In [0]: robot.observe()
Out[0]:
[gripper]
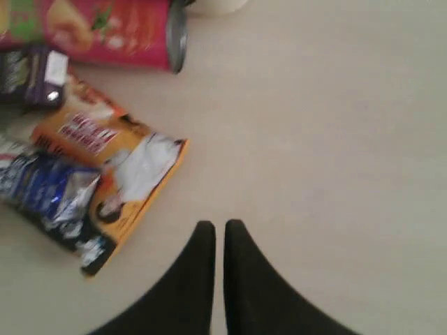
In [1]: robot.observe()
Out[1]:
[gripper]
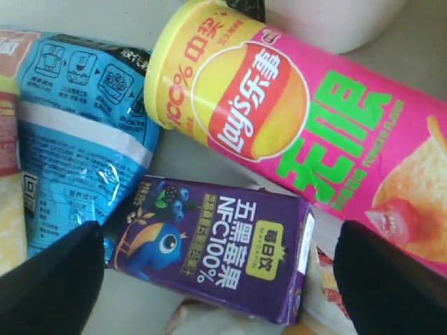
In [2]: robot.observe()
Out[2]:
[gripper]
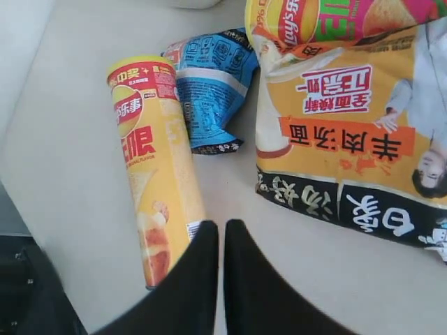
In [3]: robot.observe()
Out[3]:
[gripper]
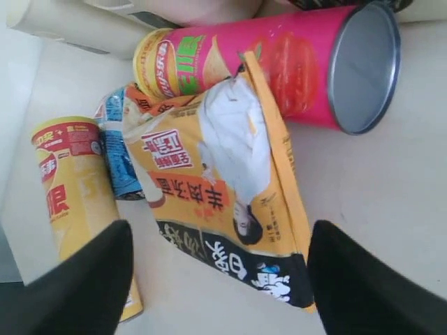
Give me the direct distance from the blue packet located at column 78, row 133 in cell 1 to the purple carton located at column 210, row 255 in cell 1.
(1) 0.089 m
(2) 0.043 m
(1)
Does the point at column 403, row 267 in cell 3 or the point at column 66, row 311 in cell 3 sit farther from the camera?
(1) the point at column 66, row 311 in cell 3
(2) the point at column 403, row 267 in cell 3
(2)
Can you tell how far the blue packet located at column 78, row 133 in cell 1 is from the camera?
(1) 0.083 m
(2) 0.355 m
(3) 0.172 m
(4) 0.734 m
(3)
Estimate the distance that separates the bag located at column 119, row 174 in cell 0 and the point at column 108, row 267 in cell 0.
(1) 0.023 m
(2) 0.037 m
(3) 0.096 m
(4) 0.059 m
(3)
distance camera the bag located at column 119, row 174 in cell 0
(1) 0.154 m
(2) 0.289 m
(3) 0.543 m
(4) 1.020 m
(2)
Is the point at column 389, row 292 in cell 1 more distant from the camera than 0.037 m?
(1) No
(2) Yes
(2)
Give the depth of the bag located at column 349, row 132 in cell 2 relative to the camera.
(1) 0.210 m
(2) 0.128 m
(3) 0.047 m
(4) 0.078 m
(1)
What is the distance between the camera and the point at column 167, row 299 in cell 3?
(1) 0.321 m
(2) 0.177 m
(1)
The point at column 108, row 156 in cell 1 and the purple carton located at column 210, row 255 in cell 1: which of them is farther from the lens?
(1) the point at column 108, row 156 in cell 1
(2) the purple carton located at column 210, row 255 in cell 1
(1)
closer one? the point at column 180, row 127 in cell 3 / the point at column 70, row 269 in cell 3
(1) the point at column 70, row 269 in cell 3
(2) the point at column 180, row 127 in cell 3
(1)
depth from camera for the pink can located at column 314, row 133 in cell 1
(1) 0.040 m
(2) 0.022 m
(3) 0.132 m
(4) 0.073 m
(3)
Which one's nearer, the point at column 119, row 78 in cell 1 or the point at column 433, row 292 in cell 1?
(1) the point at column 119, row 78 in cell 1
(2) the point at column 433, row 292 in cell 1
(2)
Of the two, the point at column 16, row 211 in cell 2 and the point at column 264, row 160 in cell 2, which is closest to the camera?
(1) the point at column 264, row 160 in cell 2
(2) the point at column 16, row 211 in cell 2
(1)
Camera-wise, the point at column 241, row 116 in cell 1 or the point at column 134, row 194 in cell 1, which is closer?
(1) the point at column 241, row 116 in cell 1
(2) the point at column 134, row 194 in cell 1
(1)
